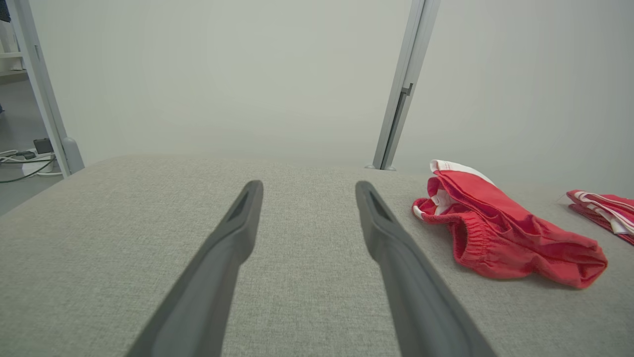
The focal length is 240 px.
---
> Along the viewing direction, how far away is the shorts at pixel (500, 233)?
22.8 cm
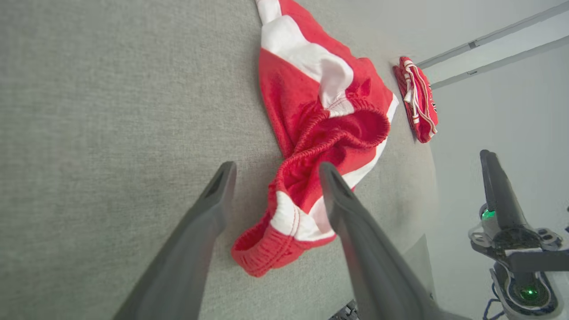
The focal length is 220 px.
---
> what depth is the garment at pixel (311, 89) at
17.9 cm
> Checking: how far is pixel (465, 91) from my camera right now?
107.4 cm
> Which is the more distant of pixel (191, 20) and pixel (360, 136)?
pixel (360, 136)
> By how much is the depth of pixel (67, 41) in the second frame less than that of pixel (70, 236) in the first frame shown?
12.9 cm
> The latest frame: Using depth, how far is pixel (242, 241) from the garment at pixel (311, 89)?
12.6 cm
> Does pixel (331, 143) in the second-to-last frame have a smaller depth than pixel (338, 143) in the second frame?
no
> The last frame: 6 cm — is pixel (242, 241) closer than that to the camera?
no
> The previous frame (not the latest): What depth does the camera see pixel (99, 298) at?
19.2 cm
